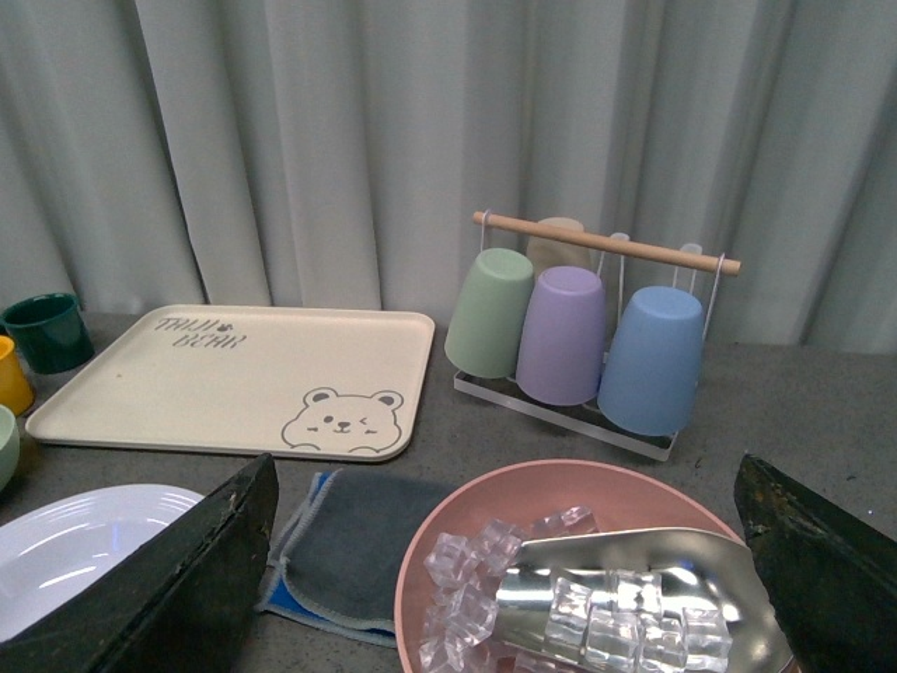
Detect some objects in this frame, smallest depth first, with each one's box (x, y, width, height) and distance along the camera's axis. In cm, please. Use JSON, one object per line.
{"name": "clear ice cube", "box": [583, 607, 58, 66], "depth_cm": 27.3}
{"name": "clear ice cube", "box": [542, 576, 49, 86], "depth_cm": 28.6}
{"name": "clear ice cube", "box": [444, 585, 54, 61], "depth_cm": 30.8}
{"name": "clear ice cube", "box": [425, 533, 53, 56], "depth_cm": 32.9}
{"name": "clear ice cube", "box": [471, 519, 56, 57], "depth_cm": 33.6}
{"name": "clear ice cube", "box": [531, 505, 67, 33], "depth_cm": 35.7}
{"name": "pink bowl", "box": [394, 460, 346, 213], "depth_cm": 36.5}
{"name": "dark gray cloth", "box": [261, 468, 193, 178], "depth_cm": 40.2}
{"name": "white plate", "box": [0, 485, 203, 157], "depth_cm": 40.2}
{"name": "blue cup", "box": [597, 286, 107, 150], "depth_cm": 43.7}
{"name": "purple cup", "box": [516, 266, 89, 141], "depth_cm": 46.8}
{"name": "light green cup", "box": [0, 405, 20, 86], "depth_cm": 47.3}
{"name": "light green cup", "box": [444, 248, 90, 131], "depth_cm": 51.1}
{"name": "cup drying rack", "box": [454, 210, 286, 251], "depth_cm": 53.4}
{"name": "yellow cup", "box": [0, 335, 35, 81], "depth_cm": 56.9}
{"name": "cream bear tray", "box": [27, 306, 407, 155], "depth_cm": 61.3}
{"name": "dark green cup", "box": [0, 293, 94, 81], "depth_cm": 61.4}

